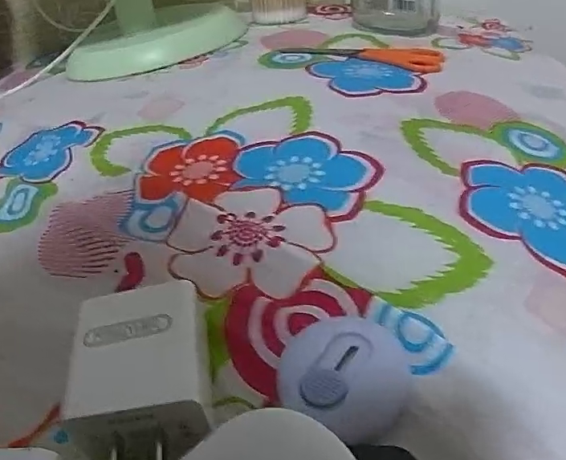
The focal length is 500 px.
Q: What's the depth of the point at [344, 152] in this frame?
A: 24.4 centimetres.
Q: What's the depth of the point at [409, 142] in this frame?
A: 25.0 centimetres.
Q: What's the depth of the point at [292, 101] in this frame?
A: 29.9 centimetres.
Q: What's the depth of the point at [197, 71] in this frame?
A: 36.7 centimetres.
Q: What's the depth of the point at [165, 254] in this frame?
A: 19.5 centimetres.
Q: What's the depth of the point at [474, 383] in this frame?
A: 13.6 centimetres.
